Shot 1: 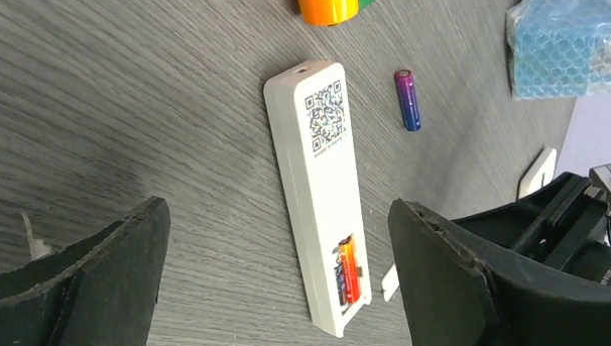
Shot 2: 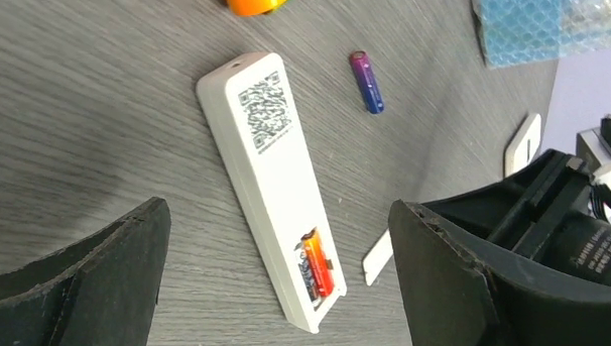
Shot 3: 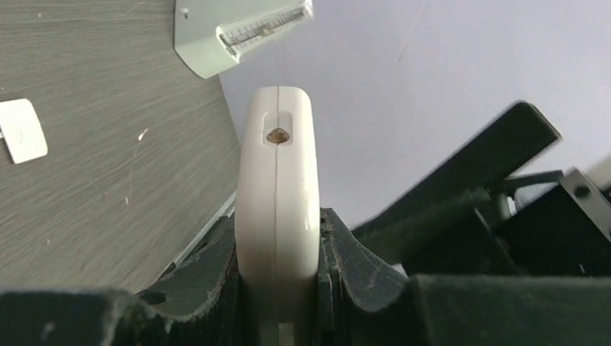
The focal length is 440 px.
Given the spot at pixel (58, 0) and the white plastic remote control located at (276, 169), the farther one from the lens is the spot at pixel (58, 0).
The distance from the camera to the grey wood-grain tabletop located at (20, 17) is 36.2 cm.
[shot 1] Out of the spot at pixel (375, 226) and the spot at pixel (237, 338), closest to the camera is the spot at pixel (237, 338).
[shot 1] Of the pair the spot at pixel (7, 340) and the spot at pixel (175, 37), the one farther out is the spot at pixel (175, 37).
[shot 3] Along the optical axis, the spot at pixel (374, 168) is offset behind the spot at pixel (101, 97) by 37.5 cm.
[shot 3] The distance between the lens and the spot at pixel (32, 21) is 37.4 cm.
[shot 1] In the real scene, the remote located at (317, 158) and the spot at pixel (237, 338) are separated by 9.5 cm, point to point.
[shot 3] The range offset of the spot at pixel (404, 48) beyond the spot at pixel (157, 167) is 21.4 cm.
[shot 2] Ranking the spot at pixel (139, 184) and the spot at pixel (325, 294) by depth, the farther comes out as the spot at pixel (325, 294).
